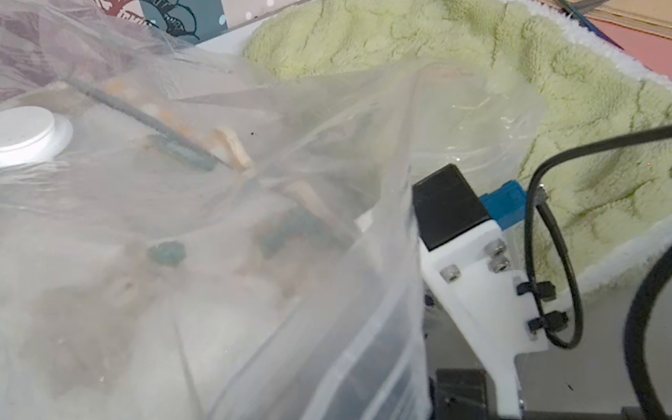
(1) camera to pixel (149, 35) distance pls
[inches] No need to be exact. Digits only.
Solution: 22
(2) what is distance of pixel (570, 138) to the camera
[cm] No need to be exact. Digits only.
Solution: 43
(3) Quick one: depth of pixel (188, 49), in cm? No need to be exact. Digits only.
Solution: 56
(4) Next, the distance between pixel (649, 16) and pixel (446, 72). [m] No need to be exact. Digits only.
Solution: 0.22
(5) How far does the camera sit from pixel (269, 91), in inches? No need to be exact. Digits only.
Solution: 18
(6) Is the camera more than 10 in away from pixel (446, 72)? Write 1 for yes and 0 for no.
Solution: 1
